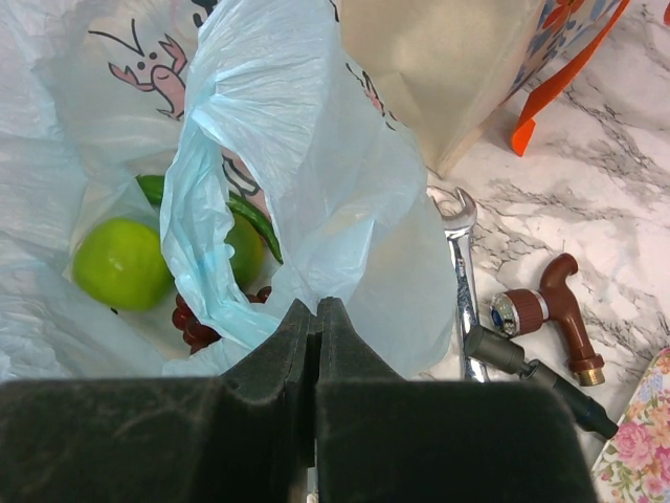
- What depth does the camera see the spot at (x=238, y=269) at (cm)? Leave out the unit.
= 34.8
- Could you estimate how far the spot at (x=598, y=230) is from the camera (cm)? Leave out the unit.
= 36.9
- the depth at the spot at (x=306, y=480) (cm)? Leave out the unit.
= 8.3
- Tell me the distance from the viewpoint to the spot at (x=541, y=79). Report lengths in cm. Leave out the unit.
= 40.0
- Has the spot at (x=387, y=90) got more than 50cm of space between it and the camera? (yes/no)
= No
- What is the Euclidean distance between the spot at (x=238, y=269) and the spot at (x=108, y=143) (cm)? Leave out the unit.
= 14.7
